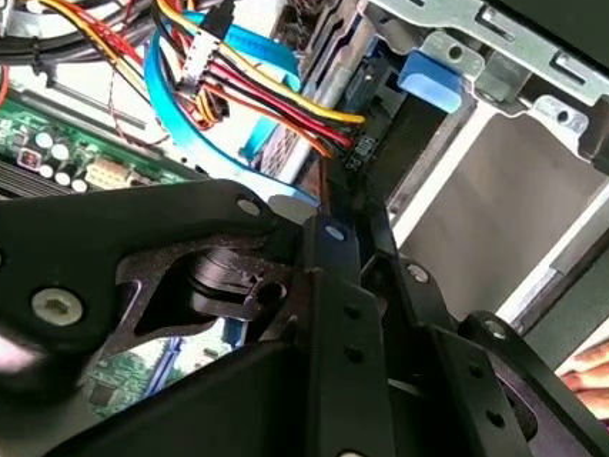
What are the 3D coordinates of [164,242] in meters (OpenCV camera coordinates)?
(-0.023, 0.002, 0.093)

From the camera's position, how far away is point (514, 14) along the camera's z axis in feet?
0.43

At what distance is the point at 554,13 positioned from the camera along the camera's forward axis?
128mm

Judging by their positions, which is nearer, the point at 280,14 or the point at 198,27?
the point at 198,27

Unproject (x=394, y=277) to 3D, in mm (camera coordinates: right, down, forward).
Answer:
(20, 11, 123)

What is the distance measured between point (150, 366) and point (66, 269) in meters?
0.34

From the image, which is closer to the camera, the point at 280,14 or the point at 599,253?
the point at 599,253

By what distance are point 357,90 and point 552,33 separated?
0.05 meters

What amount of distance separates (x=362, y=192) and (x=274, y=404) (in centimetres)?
8.7

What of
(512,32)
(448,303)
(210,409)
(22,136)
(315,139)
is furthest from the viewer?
(22,136)

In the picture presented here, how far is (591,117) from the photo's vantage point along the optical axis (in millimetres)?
154

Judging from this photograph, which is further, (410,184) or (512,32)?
(410,184)

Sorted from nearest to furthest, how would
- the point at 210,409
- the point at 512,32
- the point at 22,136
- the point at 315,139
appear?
the point at 210,409, the point at 512,32, the point at 315,139, the point at 22,136

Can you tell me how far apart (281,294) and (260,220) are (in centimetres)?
1.6

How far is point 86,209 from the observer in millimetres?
89

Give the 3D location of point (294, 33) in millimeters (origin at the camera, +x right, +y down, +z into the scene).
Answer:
(-5, -93, 270)

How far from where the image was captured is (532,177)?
0.749 ft

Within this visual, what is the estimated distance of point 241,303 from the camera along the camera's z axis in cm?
11.3

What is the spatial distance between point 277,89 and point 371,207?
1.59 inches

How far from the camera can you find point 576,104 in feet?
0.50

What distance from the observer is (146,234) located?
0.296ft

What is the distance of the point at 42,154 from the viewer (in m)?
0.31

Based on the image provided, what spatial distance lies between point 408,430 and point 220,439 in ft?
0.10
